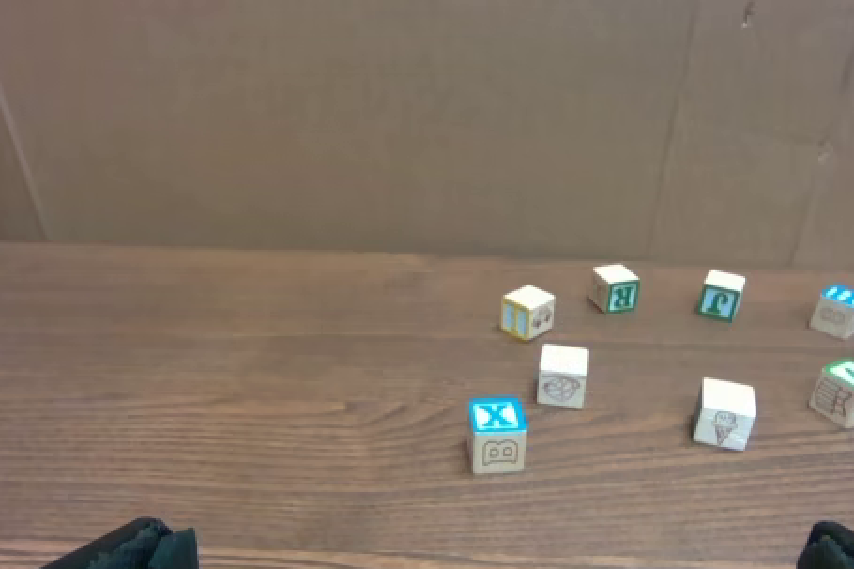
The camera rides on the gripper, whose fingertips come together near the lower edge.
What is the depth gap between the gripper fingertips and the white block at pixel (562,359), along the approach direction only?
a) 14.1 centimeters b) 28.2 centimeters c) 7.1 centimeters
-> b
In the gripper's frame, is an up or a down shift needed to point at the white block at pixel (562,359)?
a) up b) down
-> b
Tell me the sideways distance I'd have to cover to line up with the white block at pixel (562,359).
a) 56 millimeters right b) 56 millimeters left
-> a
